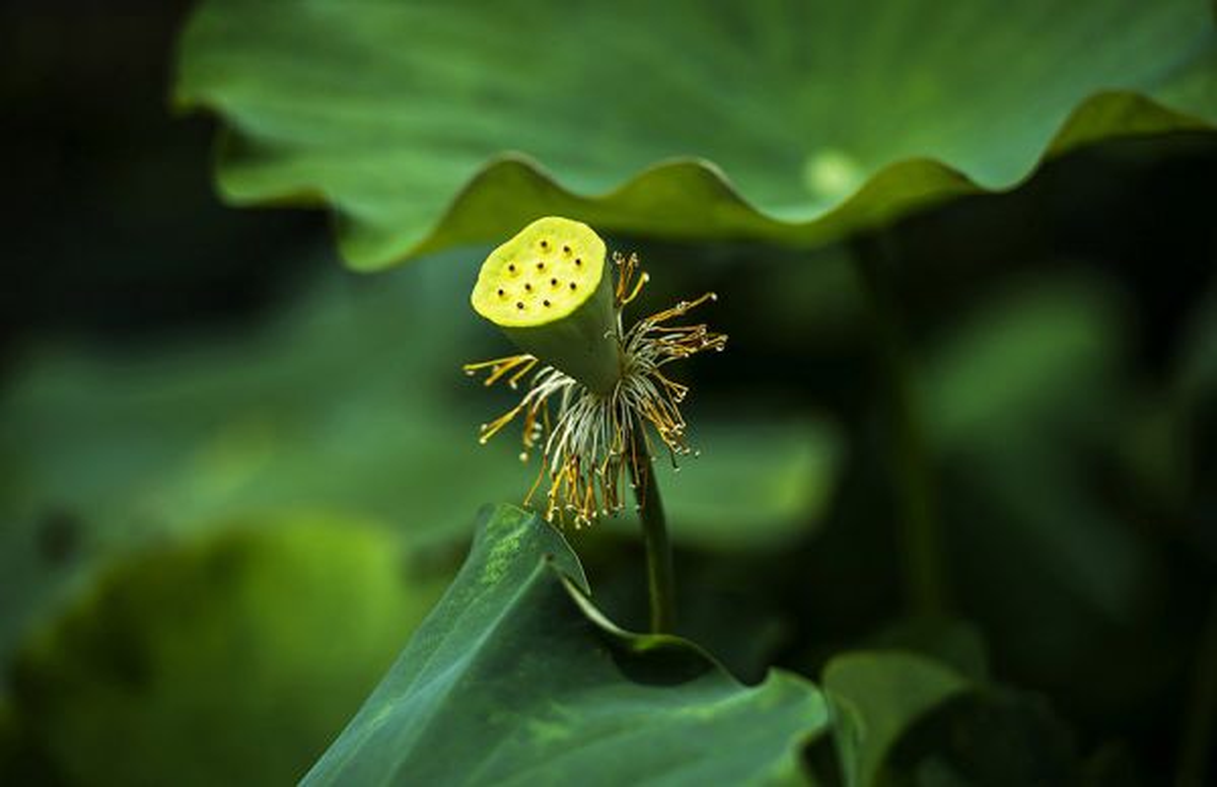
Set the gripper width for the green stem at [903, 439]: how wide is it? 1.1 centimeters
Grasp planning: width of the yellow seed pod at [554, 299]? 2.7 centimeters
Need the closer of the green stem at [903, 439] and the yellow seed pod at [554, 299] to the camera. the yellow seed pod
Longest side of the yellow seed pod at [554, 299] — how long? 4.0 centimeters
